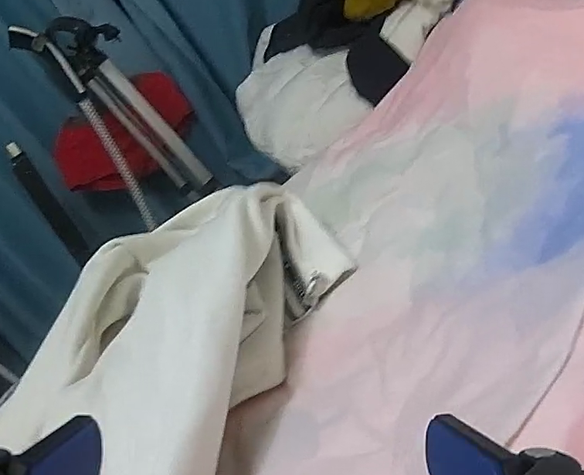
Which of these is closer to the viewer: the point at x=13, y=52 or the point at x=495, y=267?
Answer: Pretty sure it's the point at x=495, y=267.
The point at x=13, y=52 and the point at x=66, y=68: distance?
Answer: roughly 0.34 m
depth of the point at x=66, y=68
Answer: The camera is 1.34 m from the point at x=66, y=68.
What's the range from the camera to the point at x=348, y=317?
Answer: It's roughly 0.39 m from the lens.
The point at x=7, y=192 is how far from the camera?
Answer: Roughly 1.70 m from the viewpoint.
